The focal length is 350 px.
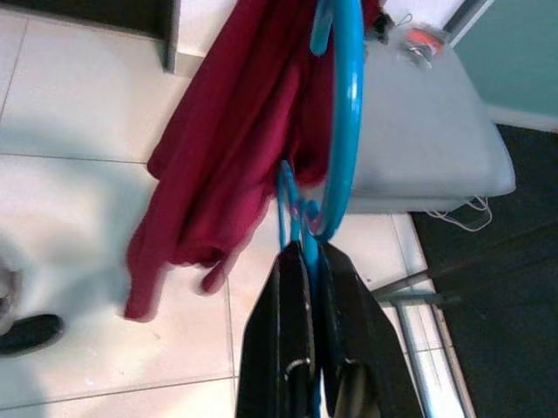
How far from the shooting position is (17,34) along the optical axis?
1.035 metres

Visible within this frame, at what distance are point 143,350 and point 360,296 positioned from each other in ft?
2.745

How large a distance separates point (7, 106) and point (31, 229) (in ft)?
1.179

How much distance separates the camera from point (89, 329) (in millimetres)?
764

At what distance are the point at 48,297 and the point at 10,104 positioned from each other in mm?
540

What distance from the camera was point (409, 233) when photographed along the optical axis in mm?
1167

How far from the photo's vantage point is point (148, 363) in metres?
0.776

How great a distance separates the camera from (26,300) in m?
0.760

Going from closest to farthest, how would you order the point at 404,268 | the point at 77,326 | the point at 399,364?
the point at 399,364 < the point at 77,326 < the point at 404,268

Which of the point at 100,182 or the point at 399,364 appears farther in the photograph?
the point at 100,182

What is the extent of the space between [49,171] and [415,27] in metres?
1.101

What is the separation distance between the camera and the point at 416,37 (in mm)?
1004

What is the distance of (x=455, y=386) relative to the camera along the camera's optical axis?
972 millimetres

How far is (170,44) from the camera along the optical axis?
1.087 m

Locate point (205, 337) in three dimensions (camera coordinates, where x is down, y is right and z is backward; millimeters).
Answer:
(316, -180, -834)

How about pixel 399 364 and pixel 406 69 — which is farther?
pixel 406 69

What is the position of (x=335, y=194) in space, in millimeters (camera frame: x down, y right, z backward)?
(-2, 11, -73)

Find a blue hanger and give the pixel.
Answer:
(344, 112)
